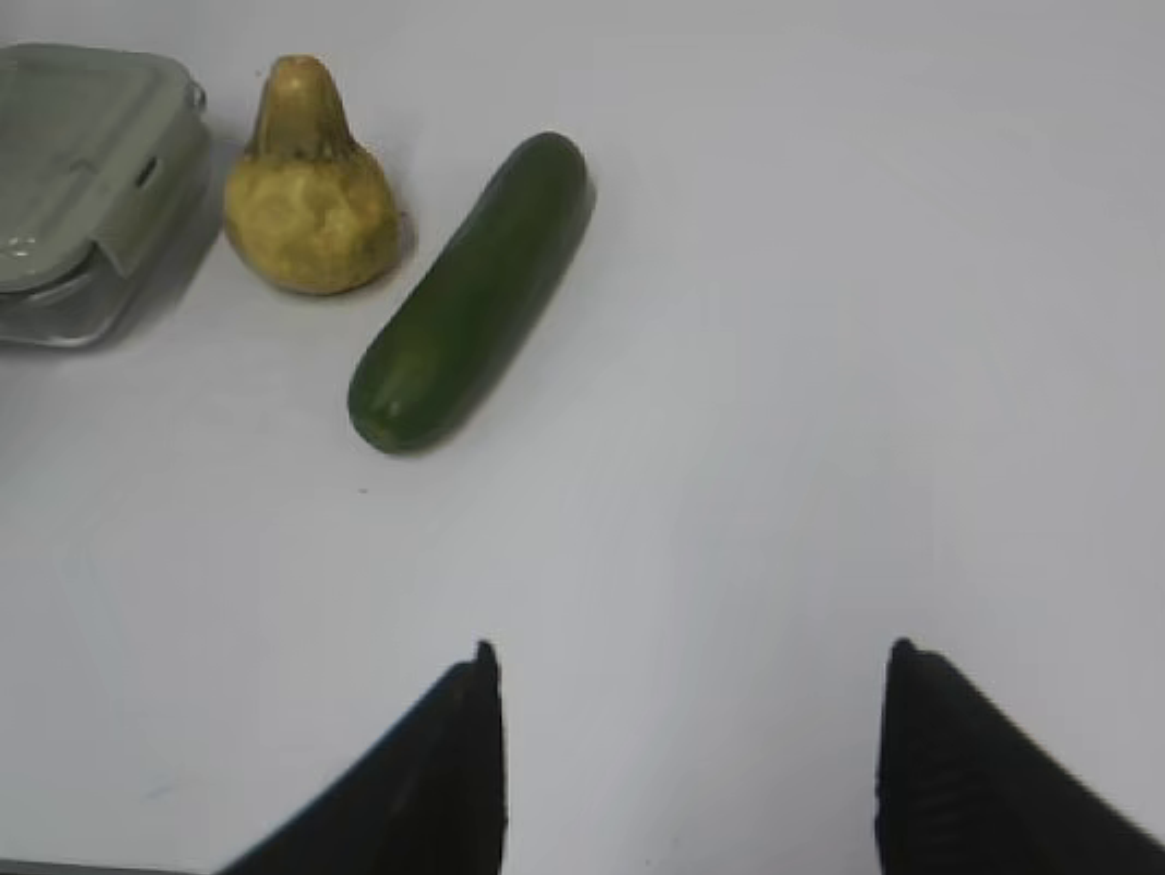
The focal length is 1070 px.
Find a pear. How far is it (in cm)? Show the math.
Pixel: (310, 186)
Edges: (226, 225), (365, 148)
Apparent size = sqrt((365 - 226)^2 + (225 - 148)^2) = 159 px
True size ≈ 6.2 cm
Distance from the camera = focal length * true size / apparent size = 1070 * 6.2 / 159 = 41.7 cm
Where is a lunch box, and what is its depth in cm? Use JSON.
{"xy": [83, 186], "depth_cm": 40.9}
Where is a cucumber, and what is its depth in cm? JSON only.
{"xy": [470, 291], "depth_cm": 41.0}
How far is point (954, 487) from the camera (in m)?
0.402
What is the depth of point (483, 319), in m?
0.409
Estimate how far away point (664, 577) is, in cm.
37.9
